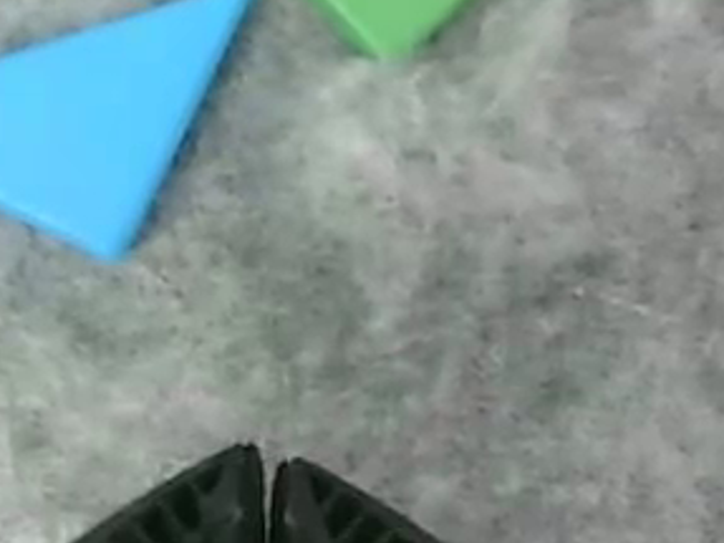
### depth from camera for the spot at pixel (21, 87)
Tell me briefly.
12.2 centimeters from the camera.

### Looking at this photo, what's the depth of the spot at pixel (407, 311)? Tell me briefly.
The depth is 13.3 centimeters.

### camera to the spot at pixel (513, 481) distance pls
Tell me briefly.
About 13.5 centimeters.

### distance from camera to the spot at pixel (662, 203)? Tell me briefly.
About 13.4 centimeters.

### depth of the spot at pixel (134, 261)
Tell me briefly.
Somewhere near 13.1 centimeters.

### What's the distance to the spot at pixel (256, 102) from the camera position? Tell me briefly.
Somewhere near 13.0 centimeters.

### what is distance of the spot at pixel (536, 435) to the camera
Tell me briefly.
The depth is 13.5 centimeters.

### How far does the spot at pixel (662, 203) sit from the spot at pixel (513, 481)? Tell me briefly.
Straight line: 3.7 centimeters.

